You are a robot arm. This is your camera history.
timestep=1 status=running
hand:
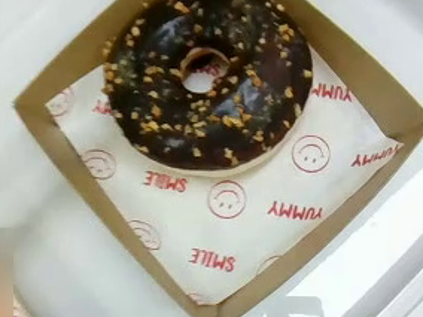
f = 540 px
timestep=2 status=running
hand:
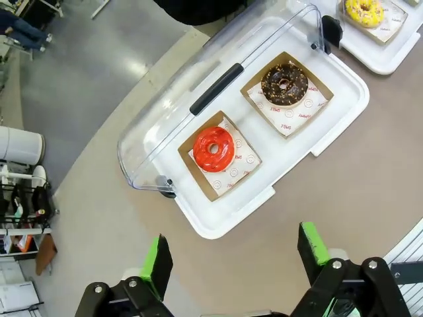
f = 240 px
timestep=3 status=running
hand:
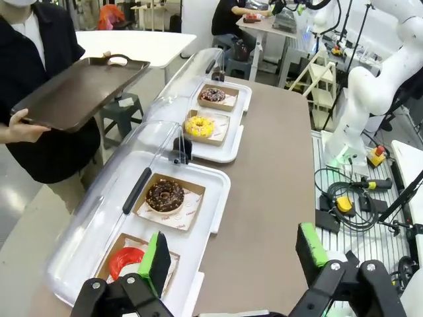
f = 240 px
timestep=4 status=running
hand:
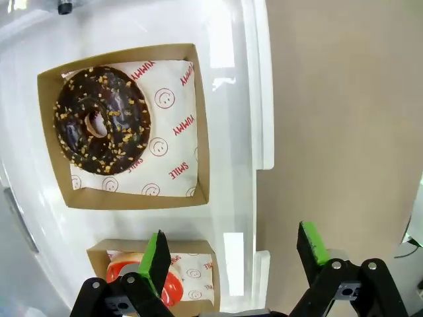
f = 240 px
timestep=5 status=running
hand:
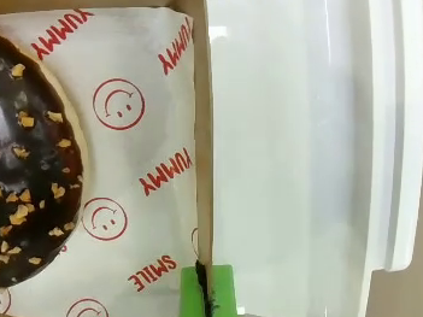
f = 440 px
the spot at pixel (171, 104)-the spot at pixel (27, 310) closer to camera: The spot at pixel (171, 104)
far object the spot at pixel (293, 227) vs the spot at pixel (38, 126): The spot at pixel (293, 227)
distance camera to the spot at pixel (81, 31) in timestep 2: 247 cm
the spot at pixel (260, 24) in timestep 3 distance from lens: 219 cm
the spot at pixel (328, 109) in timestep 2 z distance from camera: 42 cm
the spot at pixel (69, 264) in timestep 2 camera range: 194 cm
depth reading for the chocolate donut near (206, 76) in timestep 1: 25 cm
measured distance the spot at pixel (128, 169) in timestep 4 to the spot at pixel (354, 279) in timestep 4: 18 cm
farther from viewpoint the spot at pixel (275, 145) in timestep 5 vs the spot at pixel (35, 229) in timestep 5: The spot at pixel (275, 145) in timestep 5
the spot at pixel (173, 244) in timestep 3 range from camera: 51 cm
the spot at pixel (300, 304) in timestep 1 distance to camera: 23 cm
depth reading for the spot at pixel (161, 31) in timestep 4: 18 cm
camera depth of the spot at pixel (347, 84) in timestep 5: 14 cm
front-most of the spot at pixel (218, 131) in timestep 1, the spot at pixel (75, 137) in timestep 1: The spot at pixel (218, 131) in timestep 1
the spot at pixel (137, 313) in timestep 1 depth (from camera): 24 cm
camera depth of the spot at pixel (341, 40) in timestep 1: 24 cm
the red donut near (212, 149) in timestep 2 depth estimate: 49 cm
